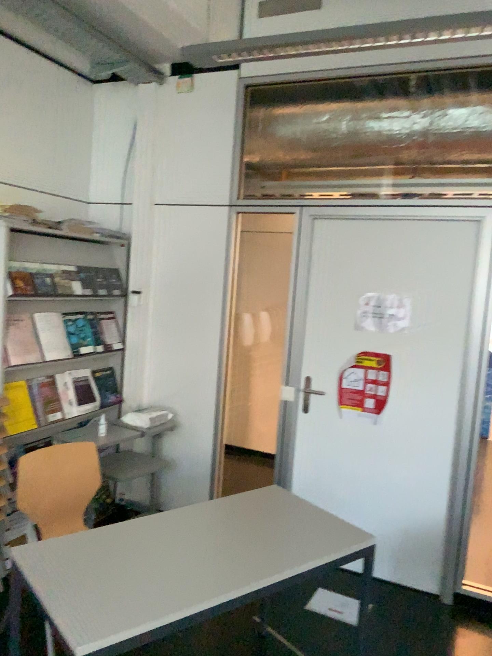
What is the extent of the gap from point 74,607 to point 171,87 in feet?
10.1

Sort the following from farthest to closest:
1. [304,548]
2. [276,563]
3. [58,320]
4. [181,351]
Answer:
[181,351]
[58,320]
[304,548]
[276,563]

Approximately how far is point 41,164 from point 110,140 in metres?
0.56

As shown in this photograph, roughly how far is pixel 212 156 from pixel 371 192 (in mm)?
1102

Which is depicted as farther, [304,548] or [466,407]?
[466,407]

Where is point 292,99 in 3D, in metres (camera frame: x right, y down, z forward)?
(0.30, -1.40, 3.45)

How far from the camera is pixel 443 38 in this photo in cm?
204

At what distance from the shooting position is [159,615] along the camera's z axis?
154 centimetres

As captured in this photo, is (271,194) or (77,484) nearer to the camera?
(77,484)

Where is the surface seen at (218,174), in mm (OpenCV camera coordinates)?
(-172, -927, 3449)

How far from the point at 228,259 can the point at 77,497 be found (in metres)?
1.66

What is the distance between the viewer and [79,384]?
11.2ft

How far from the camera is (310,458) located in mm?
3322

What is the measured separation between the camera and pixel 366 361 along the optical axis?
315 cm

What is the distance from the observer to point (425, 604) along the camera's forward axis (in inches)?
116

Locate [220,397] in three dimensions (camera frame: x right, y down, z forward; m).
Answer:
(-0.16, 0.50, 3.57)

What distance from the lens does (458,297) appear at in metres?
2.94

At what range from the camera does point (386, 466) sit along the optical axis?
3139 millimetres

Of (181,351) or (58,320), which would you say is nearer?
(58,320)

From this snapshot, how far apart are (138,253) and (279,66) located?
1.47 m

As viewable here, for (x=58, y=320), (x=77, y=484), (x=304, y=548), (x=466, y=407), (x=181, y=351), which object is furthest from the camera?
(x=181, y=351)

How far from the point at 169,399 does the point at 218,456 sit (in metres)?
0.50

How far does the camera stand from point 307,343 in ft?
10.8
